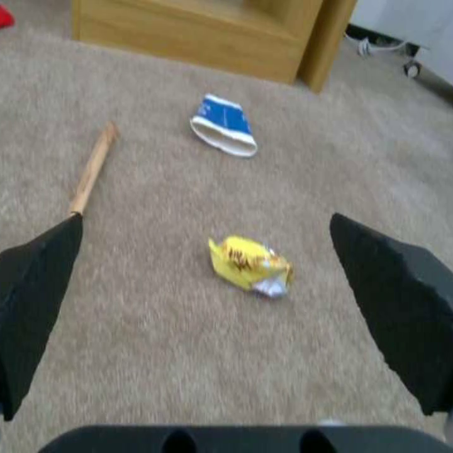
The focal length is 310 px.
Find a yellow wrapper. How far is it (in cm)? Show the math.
Pixel: (250, 265)
Endpoints: (208, 244), (289, 285)
Size in pixels = √((289 − 208)² + (285 − 244)²) = 91 px
True size ≈ 10.0 cm
Depth = focal length × true size / size in pixels = 310 × 10.0 / 91 = 34.1 cm
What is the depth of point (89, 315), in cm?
29.0
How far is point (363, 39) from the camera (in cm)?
149.5
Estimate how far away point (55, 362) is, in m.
0.257
